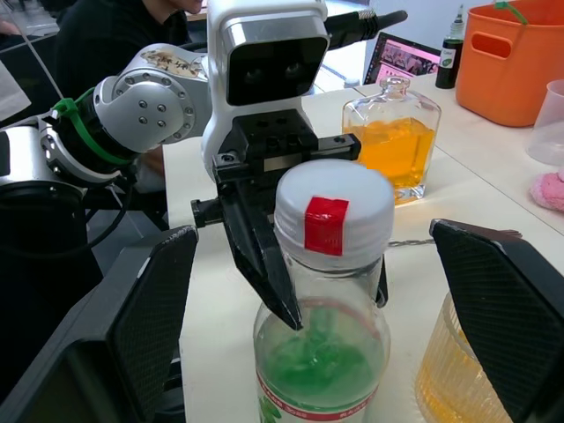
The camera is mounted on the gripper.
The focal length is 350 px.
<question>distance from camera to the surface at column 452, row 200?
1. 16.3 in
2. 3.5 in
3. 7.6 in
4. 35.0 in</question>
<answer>1. 16.3 in</answer>
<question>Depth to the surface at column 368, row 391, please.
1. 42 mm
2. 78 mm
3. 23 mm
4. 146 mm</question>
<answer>4. 146 mm</answer>
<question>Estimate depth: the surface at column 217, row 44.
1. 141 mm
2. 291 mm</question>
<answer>1. 141 mm</answer>
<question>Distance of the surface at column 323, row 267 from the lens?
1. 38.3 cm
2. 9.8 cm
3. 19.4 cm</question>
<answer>2. 9.8 cm</answer>
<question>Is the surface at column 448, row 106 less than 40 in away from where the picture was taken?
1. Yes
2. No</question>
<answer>1. Yes</answer>
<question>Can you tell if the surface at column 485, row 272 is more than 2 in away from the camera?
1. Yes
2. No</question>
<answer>1. Yes</answer>
